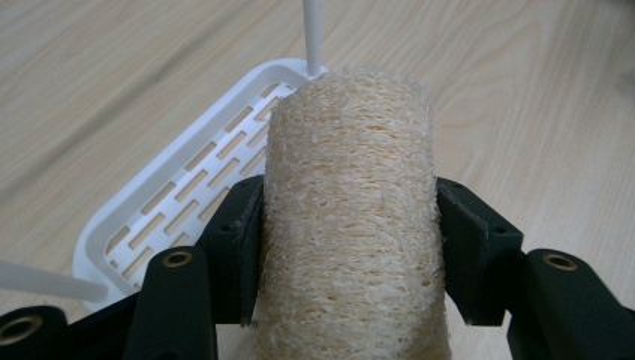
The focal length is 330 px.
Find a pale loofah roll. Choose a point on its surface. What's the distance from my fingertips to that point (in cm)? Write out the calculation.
Where the fingertips would meet: at (345, 201), depth ~ 11.4 cm
Pale loofah roll: at (351, 296), depth ~ 5.7 cm
Ahead = object depth - fingertip depth = 5.7 - 11.4 = -5.7 cm
Right of the fingertips ~ -0.4 cm
Down from the fingertips ~ 1.3 cm
Straight-line distance = sqrt(ahead**2 + right**2 + down**2) = sqrt((-5.7)**2 + (-0.4)**2 + 1.3**2) = 5.9 cm
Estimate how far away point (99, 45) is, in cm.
22.6
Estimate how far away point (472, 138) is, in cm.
19.2
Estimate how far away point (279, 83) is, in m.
0.21
